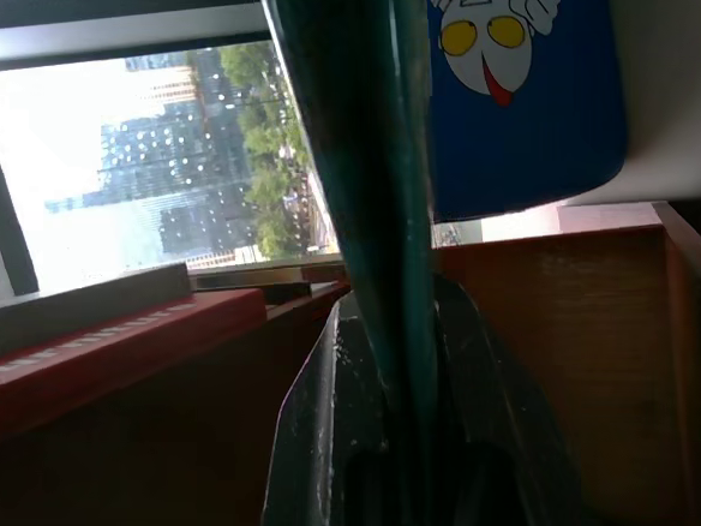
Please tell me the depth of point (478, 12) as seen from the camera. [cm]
36.0
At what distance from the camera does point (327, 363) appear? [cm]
6.7
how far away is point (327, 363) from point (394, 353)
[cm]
1.0
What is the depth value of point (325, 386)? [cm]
6.4
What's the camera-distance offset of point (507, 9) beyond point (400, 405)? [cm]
30.2
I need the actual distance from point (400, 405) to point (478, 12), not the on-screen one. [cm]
37.5
